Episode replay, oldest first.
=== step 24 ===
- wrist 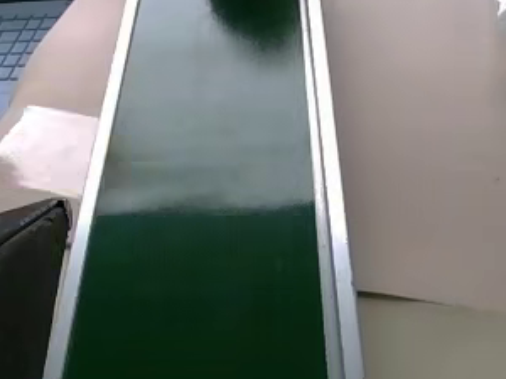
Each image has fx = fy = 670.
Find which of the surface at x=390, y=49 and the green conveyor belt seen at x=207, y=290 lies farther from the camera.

surface at x=390, y=49

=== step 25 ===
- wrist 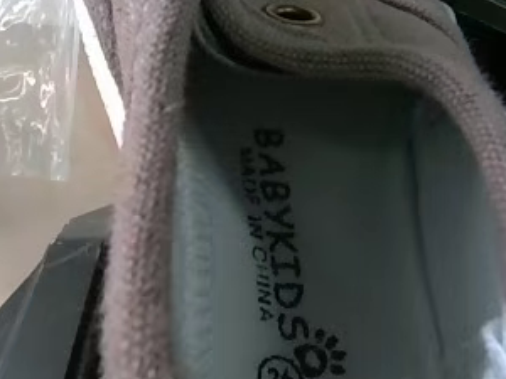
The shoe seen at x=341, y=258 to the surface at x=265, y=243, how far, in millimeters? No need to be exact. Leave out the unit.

12

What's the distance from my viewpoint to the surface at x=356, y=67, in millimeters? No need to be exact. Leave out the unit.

80

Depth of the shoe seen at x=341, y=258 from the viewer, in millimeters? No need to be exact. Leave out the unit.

101

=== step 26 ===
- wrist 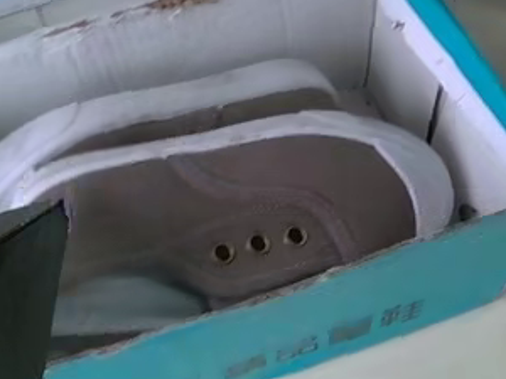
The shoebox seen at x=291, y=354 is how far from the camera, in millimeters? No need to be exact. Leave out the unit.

220

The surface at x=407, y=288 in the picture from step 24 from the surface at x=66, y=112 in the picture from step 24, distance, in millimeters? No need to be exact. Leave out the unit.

215

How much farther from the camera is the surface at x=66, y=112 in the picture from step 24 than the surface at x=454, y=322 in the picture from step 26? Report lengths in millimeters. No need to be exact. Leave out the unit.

134

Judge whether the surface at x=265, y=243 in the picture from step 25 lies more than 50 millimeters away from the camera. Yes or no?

yes

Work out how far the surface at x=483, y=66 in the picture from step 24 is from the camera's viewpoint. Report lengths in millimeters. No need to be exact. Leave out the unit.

361

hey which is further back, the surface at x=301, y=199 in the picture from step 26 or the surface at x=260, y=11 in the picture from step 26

surface at x=260, y=11 in the picture from step 26

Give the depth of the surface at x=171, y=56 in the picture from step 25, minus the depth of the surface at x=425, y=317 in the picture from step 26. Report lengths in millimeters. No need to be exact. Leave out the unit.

-166

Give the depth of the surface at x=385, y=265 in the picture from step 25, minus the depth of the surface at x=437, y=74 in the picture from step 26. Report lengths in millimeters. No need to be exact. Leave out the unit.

-132

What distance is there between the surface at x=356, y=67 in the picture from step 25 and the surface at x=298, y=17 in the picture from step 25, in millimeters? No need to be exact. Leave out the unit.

12

